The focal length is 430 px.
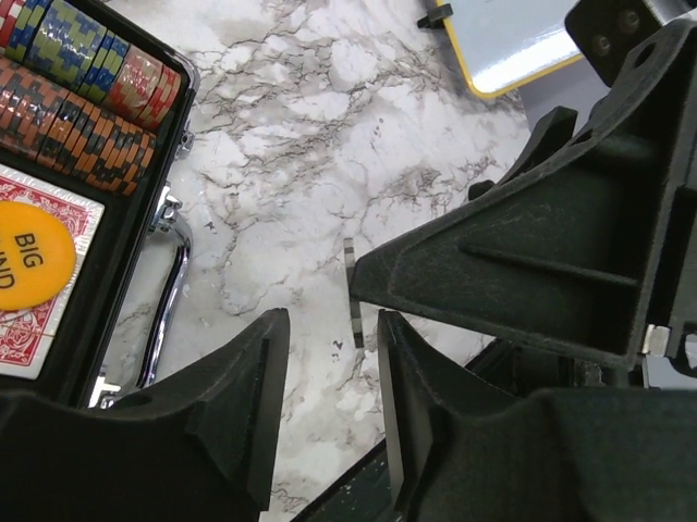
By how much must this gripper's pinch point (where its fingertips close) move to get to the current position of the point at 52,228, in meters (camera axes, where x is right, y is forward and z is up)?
(-0.133, 0.048, 0.036)

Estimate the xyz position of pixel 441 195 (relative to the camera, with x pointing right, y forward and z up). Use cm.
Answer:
(10.1, 48.4, 8.1)

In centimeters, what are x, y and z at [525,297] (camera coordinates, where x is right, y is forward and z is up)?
(5.2, 12.9, -0.9)

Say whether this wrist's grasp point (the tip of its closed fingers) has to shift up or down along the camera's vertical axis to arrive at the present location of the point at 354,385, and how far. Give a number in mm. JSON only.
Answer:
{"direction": "down", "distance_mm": 79}

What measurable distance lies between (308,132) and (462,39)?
27.4 centimetres

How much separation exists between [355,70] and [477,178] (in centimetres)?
21.7

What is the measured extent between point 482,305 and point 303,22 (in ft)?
1.15

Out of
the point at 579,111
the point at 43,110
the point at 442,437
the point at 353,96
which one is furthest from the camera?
the point at 579,111

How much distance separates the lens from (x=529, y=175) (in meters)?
0.12

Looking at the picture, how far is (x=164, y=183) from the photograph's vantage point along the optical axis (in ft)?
0.78

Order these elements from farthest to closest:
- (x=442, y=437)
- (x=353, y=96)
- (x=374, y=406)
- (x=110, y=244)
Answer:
(x=353, y=96), (x=374, y=406), (x=110, y=244), (x=442, y=437)

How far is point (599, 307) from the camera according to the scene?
12.7 cm

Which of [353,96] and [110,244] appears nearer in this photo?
[110,244]

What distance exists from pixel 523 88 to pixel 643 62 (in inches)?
25.79

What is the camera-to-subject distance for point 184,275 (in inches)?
10.42

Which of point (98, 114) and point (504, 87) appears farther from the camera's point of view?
point (504, 87)

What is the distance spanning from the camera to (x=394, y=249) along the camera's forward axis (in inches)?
5.14

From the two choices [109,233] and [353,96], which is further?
[353,96]

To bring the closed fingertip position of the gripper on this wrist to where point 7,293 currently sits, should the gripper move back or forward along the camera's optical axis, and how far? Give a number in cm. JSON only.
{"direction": "forward", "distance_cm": 3.3}

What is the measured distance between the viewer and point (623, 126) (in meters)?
0.12

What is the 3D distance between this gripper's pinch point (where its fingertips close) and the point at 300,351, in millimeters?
181

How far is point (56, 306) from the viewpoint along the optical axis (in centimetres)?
20.0

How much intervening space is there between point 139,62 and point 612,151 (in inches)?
8.96

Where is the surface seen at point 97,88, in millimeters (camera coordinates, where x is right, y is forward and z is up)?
(-131, 218, 92)

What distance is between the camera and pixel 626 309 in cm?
11.7

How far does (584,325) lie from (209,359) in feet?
0.35

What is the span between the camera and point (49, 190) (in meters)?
0.21
